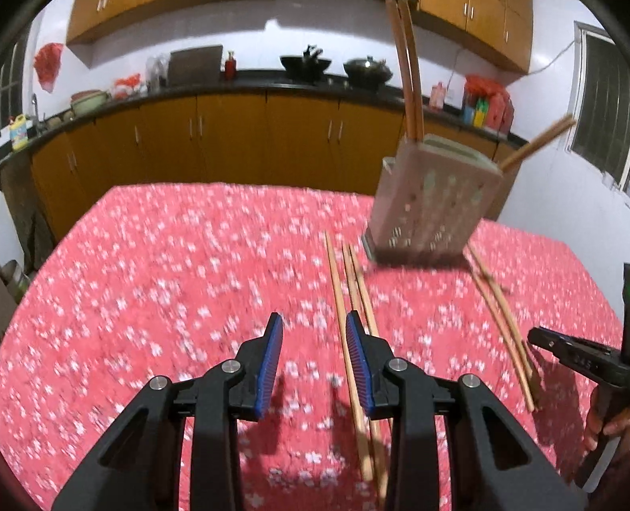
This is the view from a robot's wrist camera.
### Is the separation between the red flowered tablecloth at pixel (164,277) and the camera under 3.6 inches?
no

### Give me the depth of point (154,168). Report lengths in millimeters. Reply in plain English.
The distance between the lens and point (154,168) is 1203 millimeters.

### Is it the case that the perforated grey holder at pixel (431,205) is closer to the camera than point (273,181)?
yes

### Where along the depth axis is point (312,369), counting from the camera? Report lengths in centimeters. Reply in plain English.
The range from the camera to point (312,369) is 17.4 centimeters.

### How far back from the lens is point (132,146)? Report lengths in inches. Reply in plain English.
The range from the camera to point (132,146) is 42.3 inches.

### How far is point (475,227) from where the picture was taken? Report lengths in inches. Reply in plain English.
Looking through the camera, point (475,227) is about 10.0 inches away.

